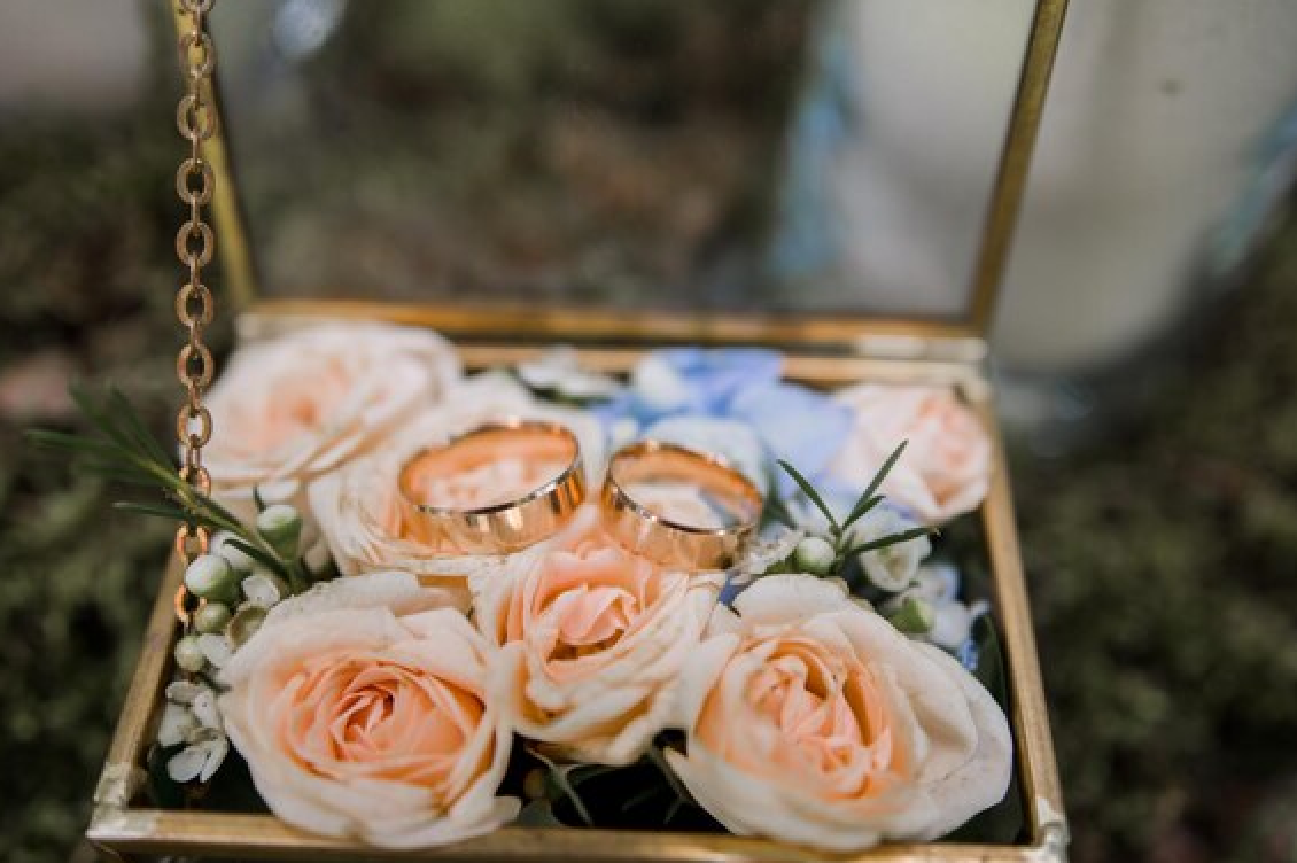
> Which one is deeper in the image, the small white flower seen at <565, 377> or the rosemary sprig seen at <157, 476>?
The small white flower lies farther out.
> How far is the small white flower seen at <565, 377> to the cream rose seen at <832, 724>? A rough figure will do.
My estimate is 7 cm.
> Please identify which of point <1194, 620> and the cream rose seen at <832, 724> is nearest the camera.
Pretty sure it's the cream rose seen at <832, 724>.
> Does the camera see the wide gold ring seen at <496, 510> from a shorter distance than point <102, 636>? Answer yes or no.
yes
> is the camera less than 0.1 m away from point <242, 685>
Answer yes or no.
no
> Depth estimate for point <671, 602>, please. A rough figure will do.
Roughly 20 cm.
